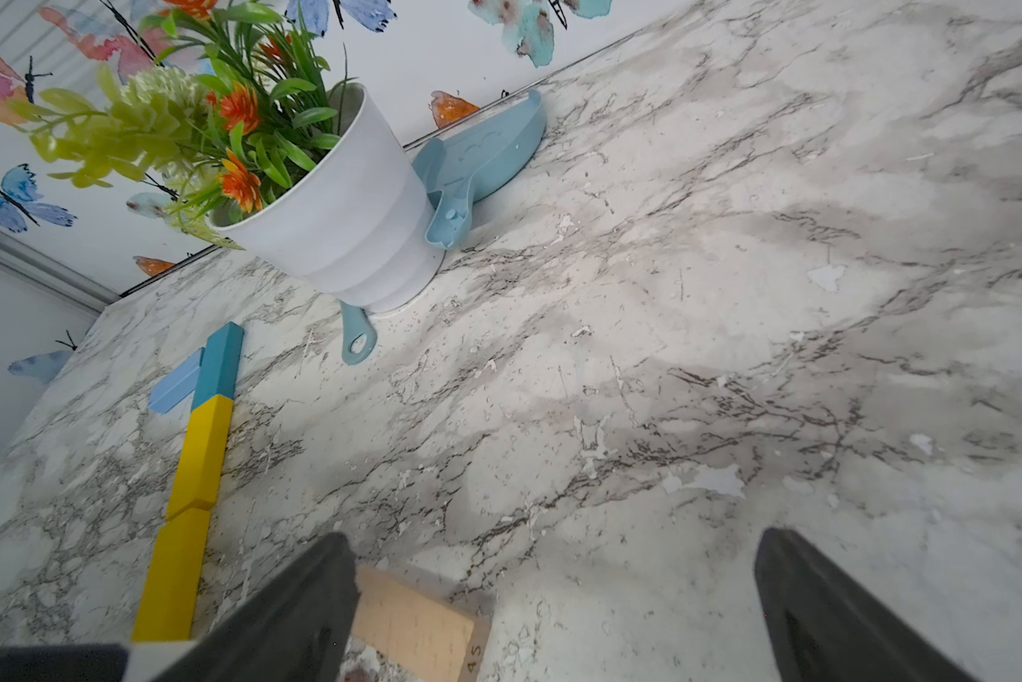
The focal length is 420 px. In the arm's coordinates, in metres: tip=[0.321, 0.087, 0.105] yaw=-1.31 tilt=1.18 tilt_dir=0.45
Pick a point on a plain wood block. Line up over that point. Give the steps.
Plain wood block: pixel (415, 629)
Spot straight below the gripper: (649, 612)
Gap right in the image: about -0.102 m
Gap up in the image: about -0.005 m
Image right, in the arm's axes = (cos(yaw), sin(yaw)) = (cos(-1.31), sin(-1.31)) = (0.258, -0.966)
Image up, in the arm's axes = (-sin(yaw), cos(yaw)) = (0.966, 0.258)
Move = gap right * image right + gap up * image up = -0.102 * (0.258, -0.966) + (-0.005) * (0.966, 0.258) = (-0.031, 0.097) m
Target = tip + move = (0.321, 0.087) + (-0.031, 0.097) = (0.290, 0.184) m
Distance to move = sqrt((-0.031)^2 + 0.097^2) = 0.102 m
Lined up already (within 0.02 m)? 0.102 >= 0.02, so no
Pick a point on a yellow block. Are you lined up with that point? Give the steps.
Yellow block: pixel (171, 586)
Spot straight below the gripper: (649, 612)
Gap right in the image: about -0.290 m
Gap up in the image: about 0.018 m
Image right, in the arm's axes = (cos(yaw), sin(yaw)) = (cos(-1.31), sin(-1.31)) = (0.258, -0.966)
Image up, in the arm's axes = (-sin(yaw), cos(yaw)) = (0.966, 0.258)
Move = gap right * image right + gap up * image up = -0.290 * (0.258, -0.966) + 0.018 * (0.966, 0.258) = (-0.057, 0.285) m
Target = tip + move = (0.321, 0.087) + (-0.057, 0.285) = (0.264, 0.372) m
Distance to move = sqrt((-0.057)^2 + 0.285^2) = 0.291 m
Lined up (within 0.02 m)? 0.291 >= 0.02, so no
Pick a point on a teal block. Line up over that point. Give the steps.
Teal block: pixel (222, 352)
Spot straight below the gripper: (649, 612)
Gap right in the image: about -0.363 m
Gap up in the image: about 0.194 m
Image right, in the arm's axes = (cos(yaw), sin(yaw)) = (cos(-1.31), sin(-1.31)) = (0.258, -0.966)
Image up, in the arm's axes = (-sin(yaw), cos(yaw)) = (0.966, 0.258)
Move = gap right * image right + gap up * image up = -0.363 * (0.258, -0.966) + 0.194 * (0.966, 0.258) = (0.094, 0.401) m
Target = tip + move = (0.321, 0.087) + (0.094, 0.401) = (0.415, 0.488) m
Distance to move = sqrt(0.094^2 + 0.401^2) = 0.412 m
Lined up already (within 0.02 m)? 0.412 >= 0.02, so no
